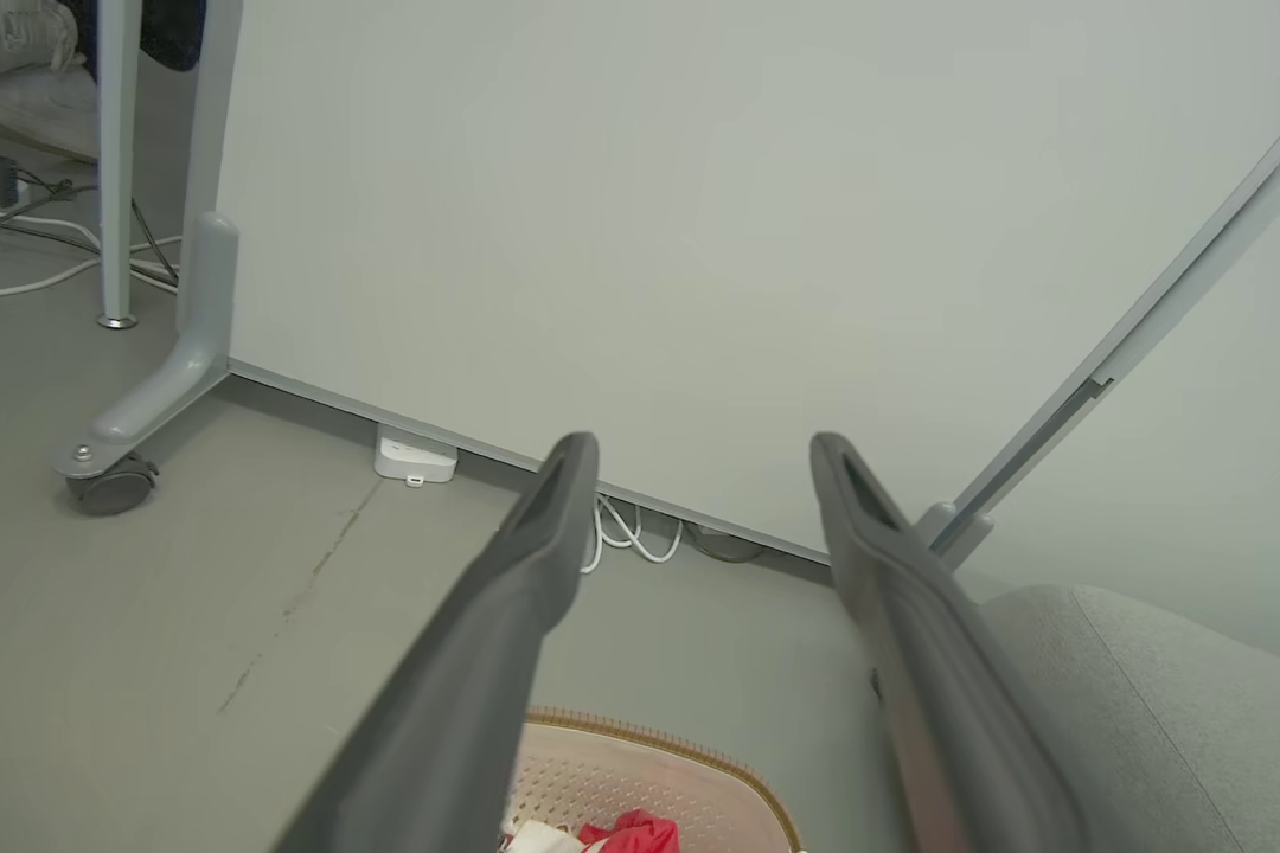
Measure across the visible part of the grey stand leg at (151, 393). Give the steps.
Actual size ≈ 27.3 cm
Edges: (84, 503), (236, 256)
Size in pixels = sqrt((236 - 84)^2 + (503 - 256)^2) = 290 px
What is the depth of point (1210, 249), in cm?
66.1
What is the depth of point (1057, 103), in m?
0.562
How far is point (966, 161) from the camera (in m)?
0.586
